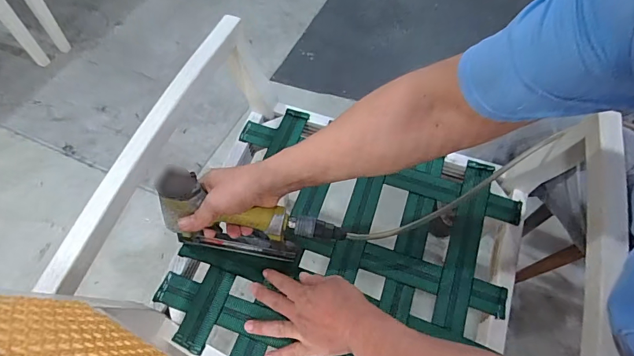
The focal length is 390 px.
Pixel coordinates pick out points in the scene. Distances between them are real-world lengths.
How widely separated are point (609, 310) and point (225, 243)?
46.6 centimetres

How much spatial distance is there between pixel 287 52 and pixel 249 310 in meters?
1.08

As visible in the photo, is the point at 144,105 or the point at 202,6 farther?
the point at 202,6

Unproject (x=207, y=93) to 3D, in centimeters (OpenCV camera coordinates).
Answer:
(-36.9, -28.3, 130.4)

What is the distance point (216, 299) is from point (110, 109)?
1.00 meters

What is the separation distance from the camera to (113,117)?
129.1cm

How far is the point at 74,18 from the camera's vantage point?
1.57 metres

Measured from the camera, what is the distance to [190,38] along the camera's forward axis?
61.35 inches

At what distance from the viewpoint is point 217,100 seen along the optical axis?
4.327 feet

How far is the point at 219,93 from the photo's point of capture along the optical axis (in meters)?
1.32

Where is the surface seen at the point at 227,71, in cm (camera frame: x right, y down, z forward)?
(-30.8, -36.5, 132.8)

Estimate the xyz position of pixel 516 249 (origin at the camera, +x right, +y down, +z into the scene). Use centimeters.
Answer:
(31.1, 11.1, 60.8)

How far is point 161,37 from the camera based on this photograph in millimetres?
1504

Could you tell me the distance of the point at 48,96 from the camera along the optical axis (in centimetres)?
131.2

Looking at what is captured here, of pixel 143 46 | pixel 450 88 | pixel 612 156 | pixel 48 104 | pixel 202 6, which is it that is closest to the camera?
pixel 450 88

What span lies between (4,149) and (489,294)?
139.7 centimetres

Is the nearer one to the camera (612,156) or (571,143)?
(612,156)

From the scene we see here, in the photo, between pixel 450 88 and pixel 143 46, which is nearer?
pixel 450 88

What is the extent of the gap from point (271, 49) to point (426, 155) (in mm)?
1109

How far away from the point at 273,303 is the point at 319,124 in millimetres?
343

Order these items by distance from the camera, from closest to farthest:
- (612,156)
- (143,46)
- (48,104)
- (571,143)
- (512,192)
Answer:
(612,156) < (571,143) < (512,192) < (48,104) < (143,46)

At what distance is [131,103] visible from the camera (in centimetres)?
132.3

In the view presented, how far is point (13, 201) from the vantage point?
3.630ft
